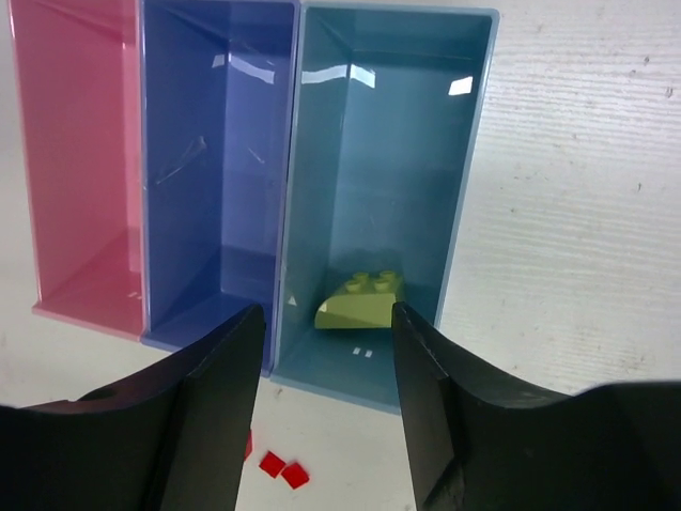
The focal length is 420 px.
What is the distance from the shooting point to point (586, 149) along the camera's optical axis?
21.0cm

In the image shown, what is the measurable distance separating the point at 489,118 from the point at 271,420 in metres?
0.244

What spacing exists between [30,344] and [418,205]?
0.343m

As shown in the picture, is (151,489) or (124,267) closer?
(151,489)

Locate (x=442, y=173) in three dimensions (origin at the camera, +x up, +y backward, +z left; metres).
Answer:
(0.044, -0.227, -0.055)

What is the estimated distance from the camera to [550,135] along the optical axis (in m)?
0.213

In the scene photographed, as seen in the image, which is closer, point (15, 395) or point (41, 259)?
point (41, 259)

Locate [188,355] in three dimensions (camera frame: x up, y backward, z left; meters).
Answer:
(-0.023, -0.096, 0.035)

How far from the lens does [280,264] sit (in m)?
0.191

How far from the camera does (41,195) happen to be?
228 mm

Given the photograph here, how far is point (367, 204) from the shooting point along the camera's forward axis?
9.59 inches

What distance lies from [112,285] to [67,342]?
11.0 cm

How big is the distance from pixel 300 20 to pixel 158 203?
111 mm

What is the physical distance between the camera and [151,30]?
18.6 cm

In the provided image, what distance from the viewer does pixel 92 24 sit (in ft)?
0.779

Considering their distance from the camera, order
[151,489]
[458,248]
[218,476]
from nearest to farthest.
1. [151,489]
2. [218,476]
3. [458,248]

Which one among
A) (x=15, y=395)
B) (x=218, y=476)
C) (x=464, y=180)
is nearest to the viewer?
(x=218, y=476)

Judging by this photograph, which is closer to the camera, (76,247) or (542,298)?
(542,298)

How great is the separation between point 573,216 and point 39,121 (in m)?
0.284

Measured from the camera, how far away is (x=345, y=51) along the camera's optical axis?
21.6cm

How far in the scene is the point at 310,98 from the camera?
0.183 metres

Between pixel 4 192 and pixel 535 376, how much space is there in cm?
39.7

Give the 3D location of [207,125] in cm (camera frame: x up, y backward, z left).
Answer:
(7.4, -24.0, 7.5)
